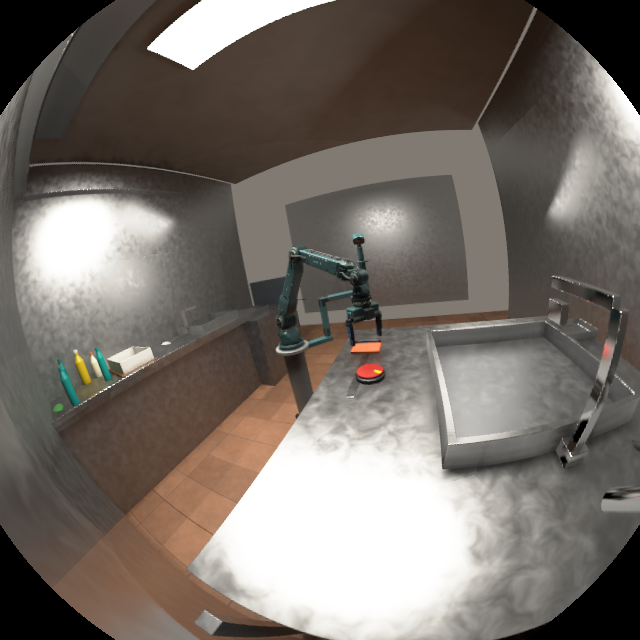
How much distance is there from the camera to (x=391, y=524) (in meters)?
0.284

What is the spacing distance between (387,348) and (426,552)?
2.899ft

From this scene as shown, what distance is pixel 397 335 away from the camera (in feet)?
3.838

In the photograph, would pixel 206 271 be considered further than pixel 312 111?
Yes

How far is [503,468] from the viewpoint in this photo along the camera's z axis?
0.303 metres

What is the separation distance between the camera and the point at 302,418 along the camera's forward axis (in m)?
0.662

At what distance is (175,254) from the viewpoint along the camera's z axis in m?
2.241

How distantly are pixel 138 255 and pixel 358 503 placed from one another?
2686 millimetres

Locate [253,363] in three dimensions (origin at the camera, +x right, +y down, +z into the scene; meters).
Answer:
(-0.789, 0.516, 2.605)

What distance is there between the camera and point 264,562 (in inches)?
9.09

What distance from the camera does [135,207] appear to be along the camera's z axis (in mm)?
1698

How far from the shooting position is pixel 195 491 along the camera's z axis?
116.3 cm

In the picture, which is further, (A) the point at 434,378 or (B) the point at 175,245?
(B) the point at 175,245

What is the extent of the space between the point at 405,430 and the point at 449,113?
3.219m

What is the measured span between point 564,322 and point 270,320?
8.550 ft

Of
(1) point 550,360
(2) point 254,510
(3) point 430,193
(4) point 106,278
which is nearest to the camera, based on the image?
(2) point 254,510

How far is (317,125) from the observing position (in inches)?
78.31

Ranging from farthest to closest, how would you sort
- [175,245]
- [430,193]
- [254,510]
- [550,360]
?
[430,193]
[175,245]
[550,360]
[254,510]

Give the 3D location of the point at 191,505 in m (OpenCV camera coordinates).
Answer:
(-0.889, 1.284, 1.033)

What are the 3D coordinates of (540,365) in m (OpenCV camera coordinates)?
(0.809, 0.167, 0.549)

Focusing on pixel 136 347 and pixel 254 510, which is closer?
pixel 254 510

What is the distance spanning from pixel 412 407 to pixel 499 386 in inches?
12.02

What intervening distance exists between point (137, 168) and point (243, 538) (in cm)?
304.3
